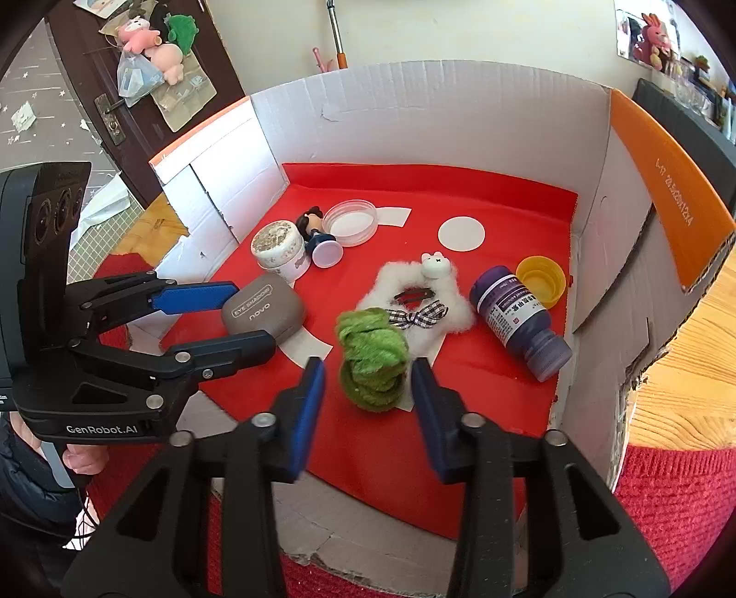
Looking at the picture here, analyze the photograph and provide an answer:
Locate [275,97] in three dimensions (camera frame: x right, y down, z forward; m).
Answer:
(-0.075, -0.166, 0.189)

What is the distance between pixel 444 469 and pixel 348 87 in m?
0.223

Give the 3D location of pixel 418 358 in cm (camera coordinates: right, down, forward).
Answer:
(2.2, 2.6, 11.1)

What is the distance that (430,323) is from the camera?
0.444 ft

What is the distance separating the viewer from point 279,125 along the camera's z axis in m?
0.212

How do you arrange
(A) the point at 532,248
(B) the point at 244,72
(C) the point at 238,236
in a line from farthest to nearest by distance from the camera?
(B) the point at 244,72, (C) the point at 238,236, (A) the point at 532,248

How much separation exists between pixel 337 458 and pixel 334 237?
5.30 inches

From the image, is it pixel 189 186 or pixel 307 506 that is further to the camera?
pixel 189 186

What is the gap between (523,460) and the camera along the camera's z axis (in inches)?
2.32

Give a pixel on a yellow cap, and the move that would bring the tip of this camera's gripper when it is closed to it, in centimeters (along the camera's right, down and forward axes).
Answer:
(541, 281), offset (9.9, -4.4, 1.0)

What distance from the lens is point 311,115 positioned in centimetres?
19.5

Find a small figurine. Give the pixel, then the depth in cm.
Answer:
[318, 235], 18.4 cm

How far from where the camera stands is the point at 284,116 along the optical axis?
8.01 inches

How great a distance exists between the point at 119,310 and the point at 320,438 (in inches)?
5.46

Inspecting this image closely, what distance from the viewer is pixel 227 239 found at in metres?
0.231

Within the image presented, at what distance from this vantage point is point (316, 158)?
230 millimetres

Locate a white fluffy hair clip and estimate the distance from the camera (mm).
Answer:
[416, 295], 151 mm

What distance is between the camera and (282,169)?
0.257 m

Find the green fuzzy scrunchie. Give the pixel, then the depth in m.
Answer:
(371, 358), 0.107 m

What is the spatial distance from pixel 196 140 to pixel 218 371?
17.6 cm

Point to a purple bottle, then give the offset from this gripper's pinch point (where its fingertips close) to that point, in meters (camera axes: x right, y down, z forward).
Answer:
(518, 318), offset (0.066, -0.026, -0.018)

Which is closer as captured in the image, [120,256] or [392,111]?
[392,111]
